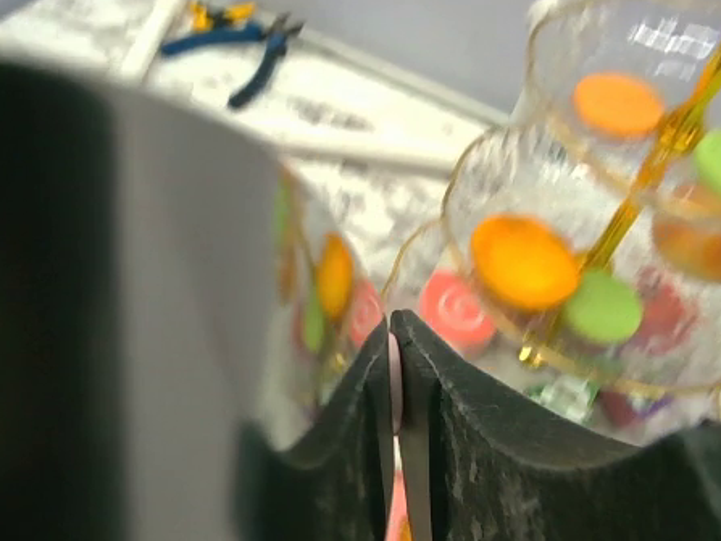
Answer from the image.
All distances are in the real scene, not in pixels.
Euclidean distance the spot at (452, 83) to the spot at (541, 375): 12.7 in.
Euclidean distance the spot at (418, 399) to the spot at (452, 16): 22.0 in.
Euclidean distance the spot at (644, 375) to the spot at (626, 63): 6.3 in.
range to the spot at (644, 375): 13.2 in.
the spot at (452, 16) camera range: 23.4 in.
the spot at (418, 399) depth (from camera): 4.1 in.
